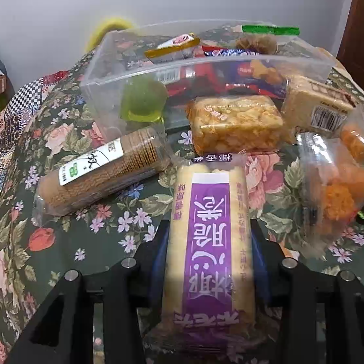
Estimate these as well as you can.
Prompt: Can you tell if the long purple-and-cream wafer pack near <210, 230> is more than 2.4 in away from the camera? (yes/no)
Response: Yes.

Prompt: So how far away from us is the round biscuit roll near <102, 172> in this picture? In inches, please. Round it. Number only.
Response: 5

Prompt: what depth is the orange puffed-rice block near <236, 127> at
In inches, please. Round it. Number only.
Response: 6

